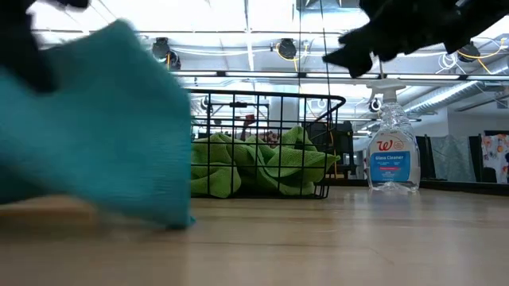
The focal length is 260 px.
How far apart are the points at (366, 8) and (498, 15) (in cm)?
17.8
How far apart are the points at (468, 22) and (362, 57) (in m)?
0.160
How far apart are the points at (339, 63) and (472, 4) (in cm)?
20.1
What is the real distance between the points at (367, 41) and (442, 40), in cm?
15.0
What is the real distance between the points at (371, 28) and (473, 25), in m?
0.186
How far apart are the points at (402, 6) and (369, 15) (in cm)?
5.5
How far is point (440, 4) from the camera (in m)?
0.411
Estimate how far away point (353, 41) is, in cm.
34.9
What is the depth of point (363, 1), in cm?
41.2
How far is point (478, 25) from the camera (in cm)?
39.5
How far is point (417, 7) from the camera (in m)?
0.306
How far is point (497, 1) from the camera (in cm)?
36.4
